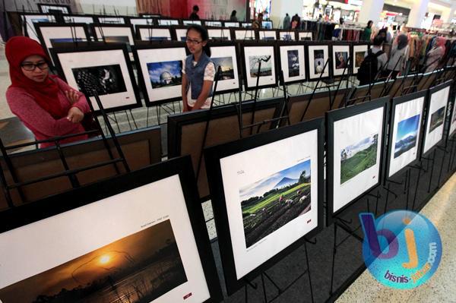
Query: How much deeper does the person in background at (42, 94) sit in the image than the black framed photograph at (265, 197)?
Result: Approximately 0.64m.
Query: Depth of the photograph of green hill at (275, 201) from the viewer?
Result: It's about 1.10m away.
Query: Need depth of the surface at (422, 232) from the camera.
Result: 2.14m from the camera.
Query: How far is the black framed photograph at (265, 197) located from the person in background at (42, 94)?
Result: Somewhere around 1.55m.
